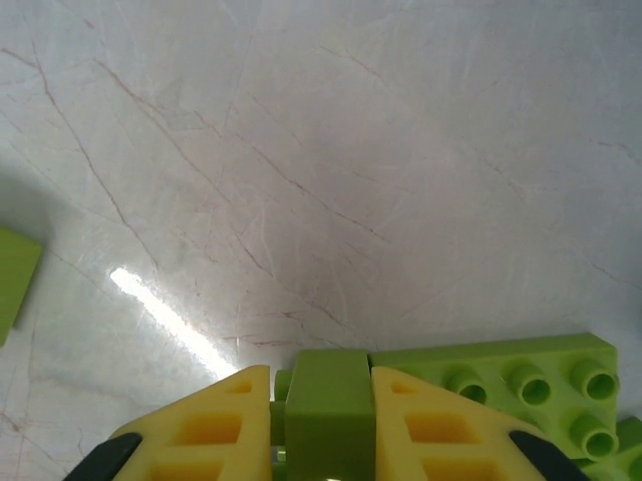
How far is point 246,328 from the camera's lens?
11.1cm

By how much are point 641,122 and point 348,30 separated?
0.261 ft

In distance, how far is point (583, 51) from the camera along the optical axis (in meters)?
0.099

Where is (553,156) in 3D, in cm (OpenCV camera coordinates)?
(6.3, -2.3, 10.3)

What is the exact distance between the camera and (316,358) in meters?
0.104

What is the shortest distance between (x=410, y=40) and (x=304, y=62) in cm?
2.7

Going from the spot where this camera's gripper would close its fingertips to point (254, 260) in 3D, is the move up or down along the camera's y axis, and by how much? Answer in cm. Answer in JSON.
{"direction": "up", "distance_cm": 3.0}

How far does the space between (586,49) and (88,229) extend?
5.46 inches

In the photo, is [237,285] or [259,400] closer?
[259,400]

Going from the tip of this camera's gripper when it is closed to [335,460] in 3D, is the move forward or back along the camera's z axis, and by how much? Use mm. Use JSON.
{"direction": "back", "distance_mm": 17}

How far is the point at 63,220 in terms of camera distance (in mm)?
107

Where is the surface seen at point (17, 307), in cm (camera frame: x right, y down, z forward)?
(-8.0, 1.8, 10.5)

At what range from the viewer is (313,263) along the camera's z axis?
10.8cm

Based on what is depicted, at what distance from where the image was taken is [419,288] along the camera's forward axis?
0.358 feet

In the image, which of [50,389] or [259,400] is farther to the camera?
[50,389]

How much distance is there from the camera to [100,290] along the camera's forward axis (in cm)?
11.0

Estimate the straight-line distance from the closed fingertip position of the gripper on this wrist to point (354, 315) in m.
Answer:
0.025

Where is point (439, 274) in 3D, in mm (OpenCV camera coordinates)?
(34, 9, 108)

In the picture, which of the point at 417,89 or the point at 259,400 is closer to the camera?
the point at 259,400

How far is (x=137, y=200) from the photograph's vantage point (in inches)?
4.17

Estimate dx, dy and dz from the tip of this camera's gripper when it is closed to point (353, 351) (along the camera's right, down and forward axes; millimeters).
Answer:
(9, -5, 15)

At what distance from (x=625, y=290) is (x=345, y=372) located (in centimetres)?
8.2

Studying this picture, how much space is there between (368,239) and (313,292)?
2.1 centimetres

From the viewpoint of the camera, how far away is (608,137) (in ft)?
0.336

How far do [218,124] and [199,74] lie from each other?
1.3 cm
